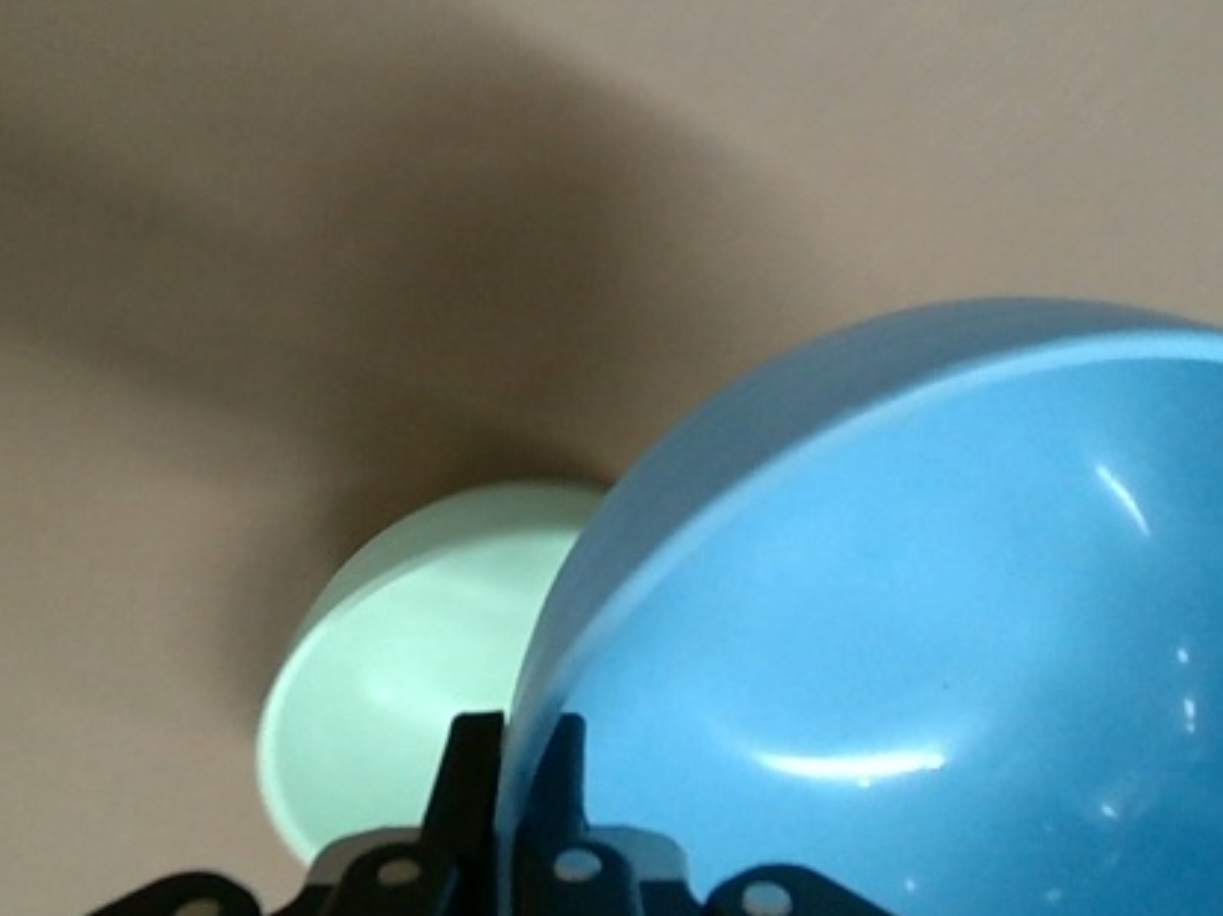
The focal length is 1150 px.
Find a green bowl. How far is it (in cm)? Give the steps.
Location: (408, 658)
Edge pixels: (305, 864), (494, 488)
Span in pixels = √((494 - 305)² + (864 - 488)²) = 421 px
True span ≈ 10.9 cm
Distance from the camera = focal length × true span / span in pixels = 1150 × 10.9 / 421 = 29.8 cm
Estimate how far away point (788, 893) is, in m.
0.109
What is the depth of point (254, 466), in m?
0.309
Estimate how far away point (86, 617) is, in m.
0.320
